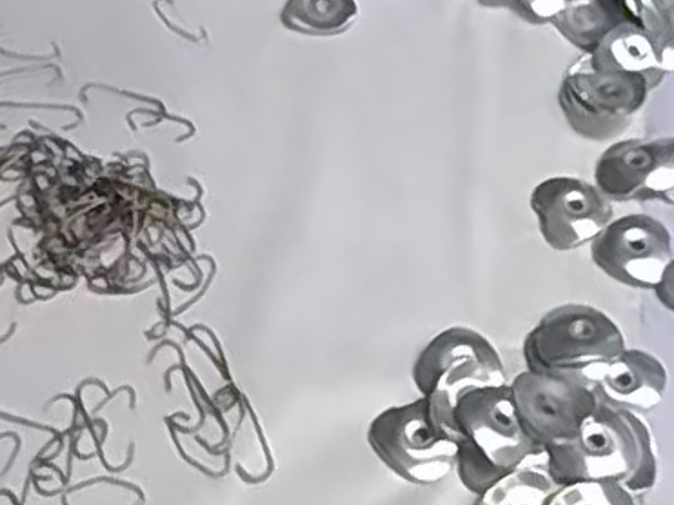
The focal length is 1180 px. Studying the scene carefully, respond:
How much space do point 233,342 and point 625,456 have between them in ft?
0.567

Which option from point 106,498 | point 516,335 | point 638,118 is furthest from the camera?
point 638,118

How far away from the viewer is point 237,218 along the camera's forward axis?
0.548 m

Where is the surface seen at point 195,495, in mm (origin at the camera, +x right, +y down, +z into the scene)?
(-58, 98, 477)

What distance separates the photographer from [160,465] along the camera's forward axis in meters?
0.483

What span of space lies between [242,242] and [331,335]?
0.206 feet

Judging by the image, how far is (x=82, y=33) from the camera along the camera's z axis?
0.600 m

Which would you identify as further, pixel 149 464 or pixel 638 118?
pixel 638 118

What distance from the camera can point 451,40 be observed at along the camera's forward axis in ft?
2.002

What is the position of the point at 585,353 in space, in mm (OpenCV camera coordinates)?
(107, 43, 507)

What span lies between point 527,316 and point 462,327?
1.24 inches

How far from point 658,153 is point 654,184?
19 mm

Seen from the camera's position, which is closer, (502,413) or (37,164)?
(502,413)

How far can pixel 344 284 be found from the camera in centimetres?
53.2

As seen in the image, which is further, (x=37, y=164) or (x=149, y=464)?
(x=37, y=164)

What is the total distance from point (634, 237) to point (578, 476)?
0.124 meters

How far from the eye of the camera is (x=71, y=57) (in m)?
0.590

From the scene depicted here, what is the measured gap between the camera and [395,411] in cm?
49.4

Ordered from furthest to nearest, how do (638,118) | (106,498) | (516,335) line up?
(638,118)
(516,335)
(106,498)

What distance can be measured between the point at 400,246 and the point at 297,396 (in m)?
0.092

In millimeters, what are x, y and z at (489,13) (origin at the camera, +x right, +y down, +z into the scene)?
(80, -125, 619)

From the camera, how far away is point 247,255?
53.7cm

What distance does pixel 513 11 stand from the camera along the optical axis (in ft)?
2.030
